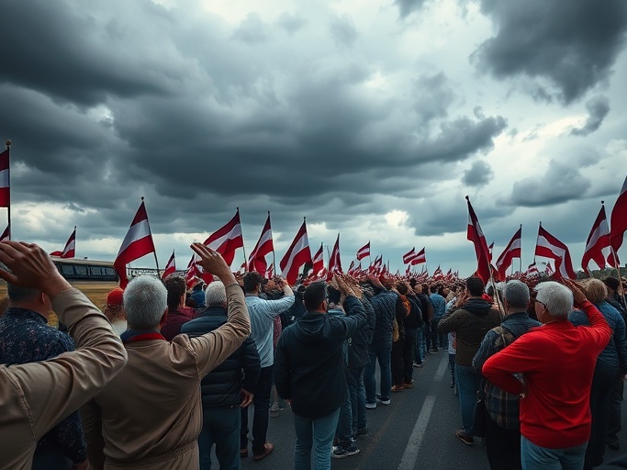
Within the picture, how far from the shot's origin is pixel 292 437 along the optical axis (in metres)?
6.34

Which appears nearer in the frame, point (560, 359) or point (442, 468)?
point (560, 359)

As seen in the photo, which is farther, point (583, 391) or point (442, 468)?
point (442, 468)

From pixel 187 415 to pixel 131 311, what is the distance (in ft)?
2.43

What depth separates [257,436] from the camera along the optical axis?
18.3 feet

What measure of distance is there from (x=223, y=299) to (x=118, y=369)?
2.50 metres

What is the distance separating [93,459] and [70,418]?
38 cm

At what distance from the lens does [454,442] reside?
582cm

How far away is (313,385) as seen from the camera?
14.1 ft

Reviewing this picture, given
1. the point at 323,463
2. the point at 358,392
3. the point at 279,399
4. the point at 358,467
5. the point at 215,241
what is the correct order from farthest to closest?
the point at 215,241 > the point at 279,399 > the point at 358,392 > the point at 358,467 > the point at 323,463

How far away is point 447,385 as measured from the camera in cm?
891

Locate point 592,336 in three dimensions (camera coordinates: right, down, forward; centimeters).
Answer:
(217, 79, 328)

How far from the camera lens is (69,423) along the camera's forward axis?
2714mm

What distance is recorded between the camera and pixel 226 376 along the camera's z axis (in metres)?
4.03

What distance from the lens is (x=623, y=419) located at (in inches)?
267

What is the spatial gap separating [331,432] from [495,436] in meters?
1.58

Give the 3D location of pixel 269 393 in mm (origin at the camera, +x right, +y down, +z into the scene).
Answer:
(-585, 2114, 5732)

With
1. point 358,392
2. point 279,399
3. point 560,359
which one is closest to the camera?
point 560,359

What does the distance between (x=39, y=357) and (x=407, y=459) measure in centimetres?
441

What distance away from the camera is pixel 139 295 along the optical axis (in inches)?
106

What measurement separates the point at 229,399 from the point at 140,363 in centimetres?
163

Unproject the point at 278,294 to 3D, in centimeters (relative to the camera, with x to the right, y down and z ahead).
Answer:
(-68, 117, 845)

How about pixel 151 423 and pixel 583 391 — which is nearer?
pixel 151 423
